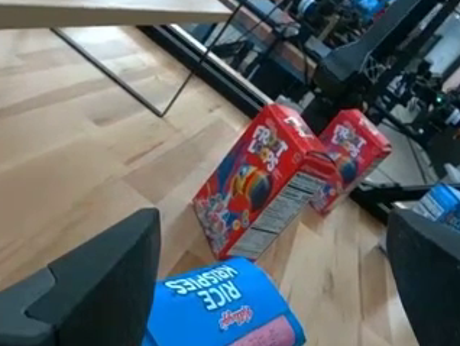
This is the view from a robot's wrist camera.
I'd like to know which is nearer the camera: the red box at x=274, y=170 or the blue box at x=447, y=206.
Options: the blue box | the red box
the red box
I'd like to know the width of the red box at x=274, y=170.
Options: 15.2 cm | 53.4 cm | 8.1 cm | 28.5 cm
8.1 cm
